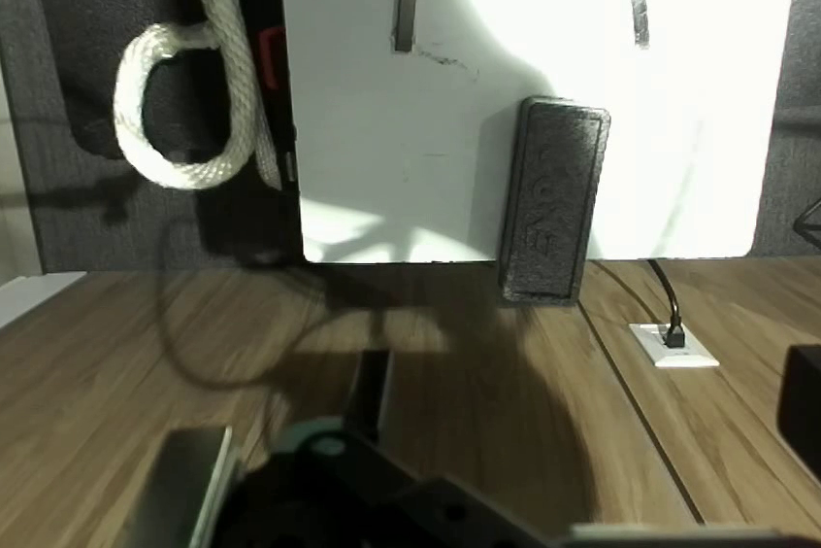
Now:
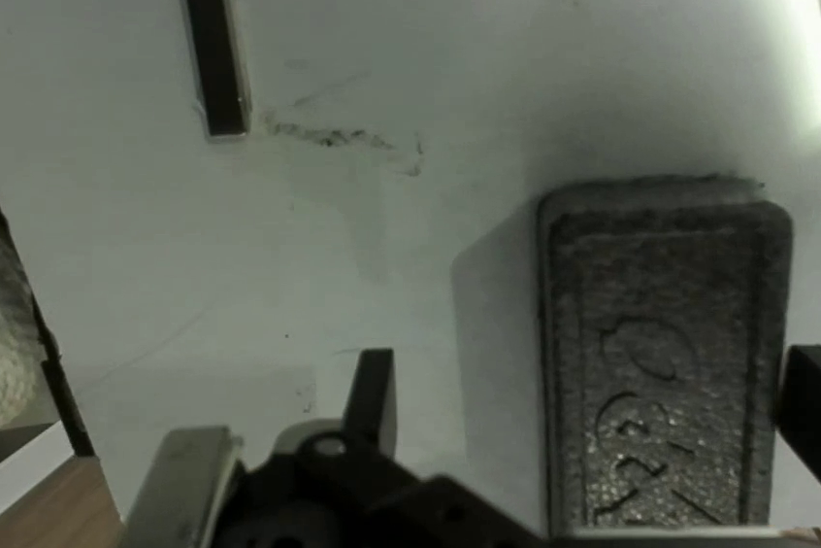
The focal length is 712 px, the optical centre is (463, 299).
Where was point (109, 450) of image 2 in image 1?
[302, 189]
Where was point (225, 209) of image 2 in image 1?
[389, 83]
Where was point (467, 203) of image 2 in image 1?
[493, 98]
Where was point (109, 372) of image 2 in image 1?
[314, 150]
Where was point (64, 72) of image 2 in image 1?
[331, 11]
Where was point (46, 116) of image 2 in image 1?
[317, 28]
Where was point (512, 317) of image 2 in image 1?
[503, 149]
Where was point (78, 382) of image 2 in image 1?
[296, 153]
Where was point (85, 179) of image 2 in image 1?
[328, 59]
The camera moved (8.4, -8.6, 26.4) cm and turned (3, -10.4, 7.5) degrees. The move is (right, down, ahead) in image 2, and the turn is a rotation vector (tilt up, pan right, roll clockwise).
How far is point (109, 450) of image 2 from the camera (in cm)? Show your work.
Same point in image 1: (302, 189)
Lens distortion: small
Corrected for the turn = (302, 189) rotated by (-3, 10.4, -7.5) degrees = (424, 242)
Parallax in x = 424 − 109 = 315 px
Pixels from centre = 424 − 463 = -39 px
Depth = (focal length × move right − pixels from centre × move ahead) ÷ parallax = (712 × 8.4 − (-39) × 26.4) ÷ 315 = (5980.8 − (-1029.6)) ÷ 315 = 7010.4 ÷ 315 = 22.3 cm
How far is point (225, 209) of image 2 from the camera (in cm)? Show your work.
Same point in image 1: (389, 83)
Lens distortion: small
Corrected for the turn = (389, 83) rotated by (-3, 10.4, -7.5) degrees = (494, 127)
Parallax in x = 494 − 225 = 269 px
Pixels from centre = 494 − 463 = 31 px
Depth = (focal length × move right − pixels from centre × move ahead) ÷ parallax = (712 × 8.4 − 31 × 26.4) ÷ 269 = (5980.8 − 818.4) ÷ 269 = 5162.4 ÷ 269 = 19.2 cm
